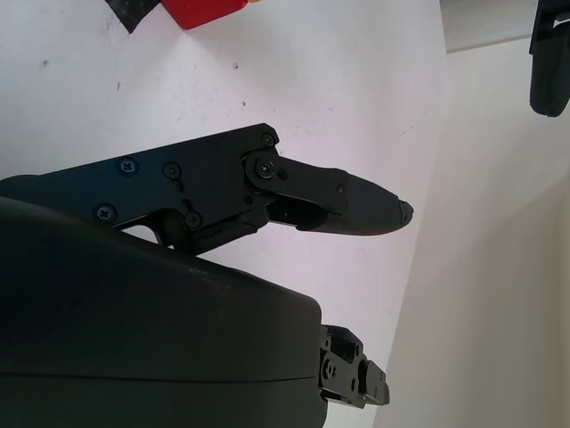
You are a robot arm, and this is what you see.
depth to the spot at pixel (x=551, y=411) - 59.1 centimeters
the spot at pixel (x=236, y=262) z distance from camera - 25.3 centimeters
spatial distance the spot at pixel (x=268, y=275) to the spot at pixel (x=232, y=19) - 18.8 centimeters
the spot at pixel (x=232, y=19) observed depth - 23.0 centimeters
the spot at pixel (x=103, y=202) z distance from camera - 7.0 centimeters
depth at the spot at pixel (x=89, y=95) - 15.8 centimeters
